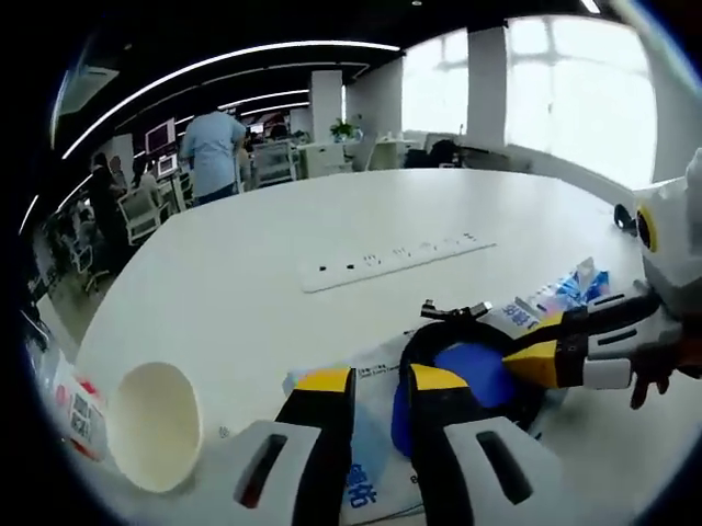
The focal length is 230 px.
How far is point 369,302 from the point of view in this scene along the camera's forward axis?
0.227m

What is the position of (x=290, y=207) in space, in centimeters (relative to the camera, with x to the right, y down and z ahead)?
(-18.8, -13.9, 48.0)

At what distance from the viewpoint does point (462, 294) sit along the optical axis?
0.772 ft

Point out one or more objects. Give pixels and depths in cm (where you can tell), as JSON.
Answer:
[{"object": "cup", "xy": [154, 422]}, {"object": "pack", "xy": [368, 438], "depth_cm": 11.2}]

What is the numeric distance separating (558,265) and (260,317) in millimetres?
410

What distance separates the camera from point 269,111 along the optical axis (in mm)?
4283

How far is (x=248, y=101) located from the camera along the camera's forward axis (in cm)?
388.9

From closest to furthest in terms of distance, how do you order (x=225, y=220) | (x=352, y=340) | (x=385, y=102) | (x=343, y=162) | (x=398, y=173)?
(x=352, y=340), (x=225, y=220), (x=398, y=173), (x=343, y=162), (x=385, y=102)

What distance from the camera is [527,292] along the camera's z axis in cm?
23.3

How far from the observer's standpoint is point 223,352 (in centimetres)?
16.9

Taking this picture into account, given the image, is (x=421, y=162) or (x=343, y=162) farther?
(x=343, y=162)

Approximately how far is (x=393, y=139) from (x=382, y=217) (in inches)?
121.63

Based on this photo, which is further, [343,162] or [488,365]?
[343,162]

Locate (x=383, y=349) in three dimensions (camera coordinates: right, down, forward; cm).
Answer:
(0.7, 6.2, 17.4)

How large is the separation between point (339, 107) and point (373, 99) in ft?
2.710

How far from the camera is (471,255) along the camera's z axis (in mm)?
300

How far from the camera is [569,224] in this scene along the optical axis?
0.438m

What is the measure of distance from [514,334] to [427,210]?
1.059 ft
